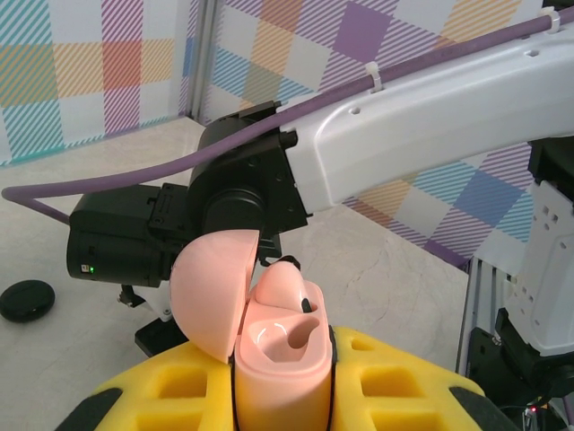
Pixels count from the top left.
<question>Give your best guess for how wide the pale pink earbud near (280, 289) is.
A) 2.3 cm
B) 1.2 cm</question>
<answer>B) 1.2 cm</answer>
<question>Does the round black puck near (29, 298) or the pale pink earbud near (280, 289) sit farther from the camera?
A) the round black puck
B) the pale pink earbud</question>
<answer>A) the round black puck</answer>
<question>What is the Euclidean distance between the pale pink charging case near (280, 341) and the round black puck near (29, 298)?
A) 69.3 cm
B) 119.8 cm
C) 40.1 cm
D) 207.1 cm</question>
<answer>C) 40.1 cm</answer>
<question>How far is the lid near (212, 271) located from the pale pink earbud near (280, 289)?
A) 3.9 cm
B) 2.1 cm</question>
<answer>B) 2.1 cm</answer>
